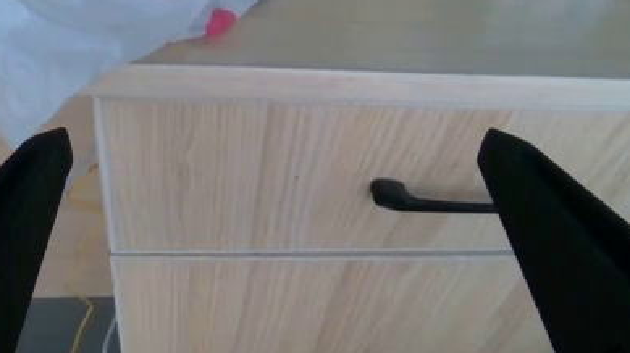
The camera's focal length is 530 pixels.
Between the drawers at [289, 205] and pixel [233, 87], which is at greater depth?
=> Comparing how far the drawers at [289, 205] and pixel [233, 87] are from the camera, the farther is the drawers at [289, 205].
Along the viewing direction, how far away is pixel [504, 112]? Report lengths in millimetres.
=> The distance between the lens and pixel [504, 112] is 309 mm.
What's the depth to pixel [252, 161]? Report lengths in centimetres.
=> The distance from the camera to pixel [252, 161] is 30.3 cm.
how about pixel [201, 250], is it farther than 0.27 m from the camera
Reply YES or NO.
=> YES
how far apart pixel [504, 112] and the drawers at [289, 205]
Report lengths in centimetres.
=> distance from pixel [504, 112] to the drawers at [289, 205] is roughly 13.3 cm
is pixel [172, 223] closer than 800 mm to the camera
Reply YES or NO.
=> YES
